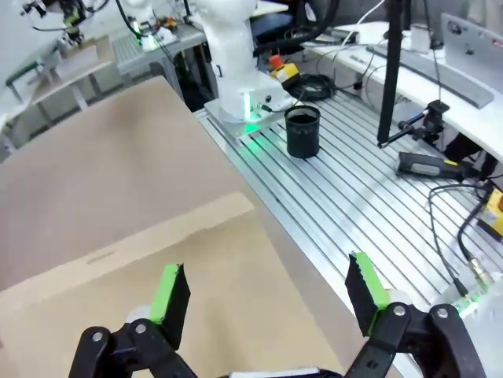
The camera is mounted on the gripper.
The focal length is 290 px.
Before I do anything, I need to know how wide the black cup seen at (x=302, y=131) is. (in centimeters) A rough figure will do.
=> 7 cm
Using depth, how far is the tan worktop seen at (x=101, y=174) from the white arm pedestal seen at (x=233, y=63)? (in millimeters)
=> 411 mm
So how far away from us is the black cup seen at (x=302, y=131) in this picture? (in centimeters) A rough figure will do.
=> 61 cm
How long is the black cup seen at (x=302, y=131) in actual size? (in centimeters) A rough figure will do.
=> 13 cm
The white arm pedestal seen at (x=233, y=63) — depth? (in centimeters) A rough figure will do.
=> 66 cm
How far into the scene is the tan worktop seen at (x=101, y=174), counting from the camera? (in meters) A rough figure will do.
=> 0.50 m
